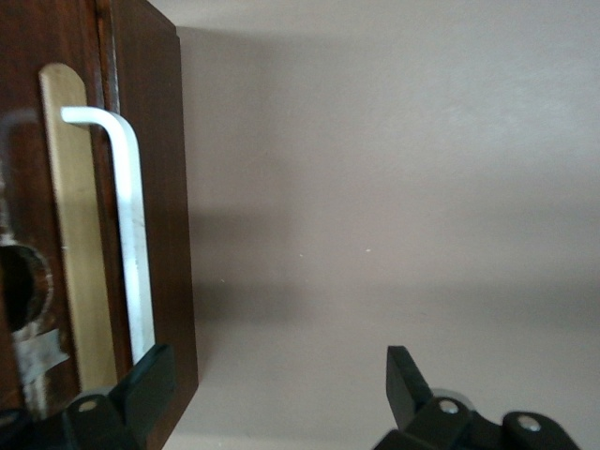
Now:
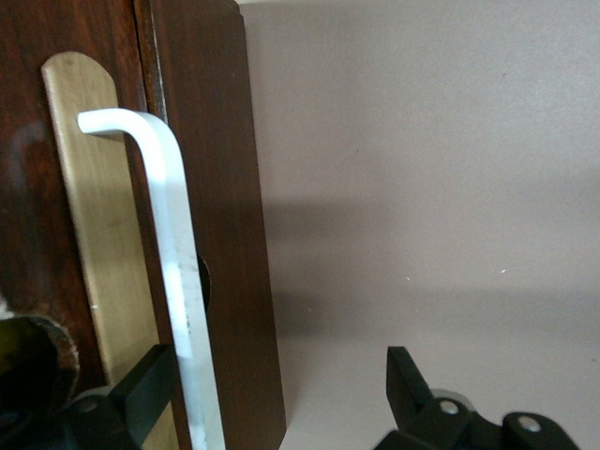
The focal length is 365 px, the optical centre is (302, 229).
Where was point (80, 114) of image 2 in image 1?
[63, 108]
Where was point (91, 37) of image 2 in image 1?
[69, 52]
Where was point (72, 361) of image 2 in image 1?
[46, 285]
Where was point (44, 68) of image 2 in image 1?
[40, 74]
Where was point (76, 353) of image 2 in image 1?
[50, 280]
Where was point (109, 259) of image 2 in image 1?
[76, 215]
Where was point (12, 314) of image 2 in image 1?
[14, 242]
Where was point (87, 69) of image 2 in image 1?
[68, 76]
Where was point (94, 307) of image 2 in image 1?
[64, 247]
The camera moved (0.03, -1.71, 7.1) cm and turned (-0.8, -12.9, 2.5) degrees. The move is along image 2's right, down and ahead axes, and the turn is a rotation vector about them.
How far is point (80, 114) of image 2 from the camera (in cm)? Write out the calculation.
In image 1: (63, 108)
Lens distortion: small
Corrected for the turn = (63, 108) rotated by (0.8, 12.9, -2.5) degrees = (162, 124)
Shift in x = 162 − 80 = 82 px
Pixels from centre = 162 − 302 = -140 px
Depth = (focal length × move right − pixels from centre × move ahead) / shift = (365 × 0.03 − (-140) × 7.1) / 82 = (10.95 − (-994)) / 82 = 1004.95 / 82 = 12.3 cm
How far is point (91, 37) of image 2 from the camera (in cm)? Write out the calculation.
In image 1: (69, 52)
Lens distortion: small
Corrected for the turn = (69, 52) rotated by (0.8, 12.9, -2.5) degrees = (164, 73)
Shift in x = 164 − 91 = 73 px
Pixels from centre = 164 − 302 = -138 px
Depth = (focal length × move right − pixels from centre × move ahead) / shift = (365 × 0.03 − (-138) × 7.1) / 73 = (10.95 − (-979.8)) / 73 = 990.75 / 73 = 13.6 cm
